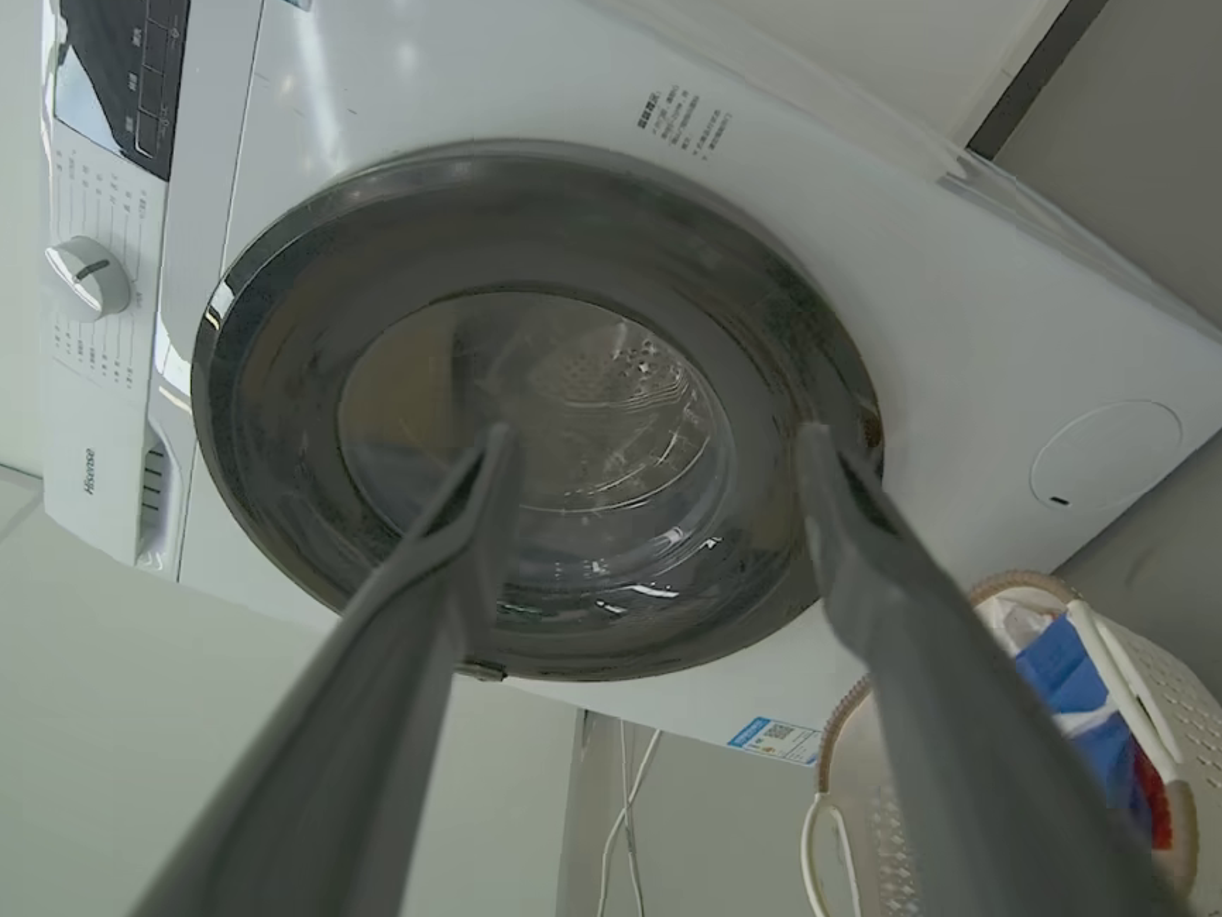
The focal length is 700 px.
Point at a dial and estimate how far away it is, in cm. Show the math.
Location: (86, 277)
Opposite edges: (66, 242), (104, 316)
Apparent size = √((104 - 66)² + (316 - 242)²) = 83 px
Actual size ≈ 5.2 cm
Distance from the camera = focal length × actual size / apparent size = 700 × 5.2 / 83 = 43.9 cm
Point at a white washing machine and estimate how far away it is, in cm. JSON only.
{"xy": [463, 196], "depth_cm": 37.1}
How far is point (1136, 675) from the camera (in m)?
0.399
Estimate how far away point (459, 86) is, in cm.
37.9
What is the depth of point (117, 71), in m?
0.390
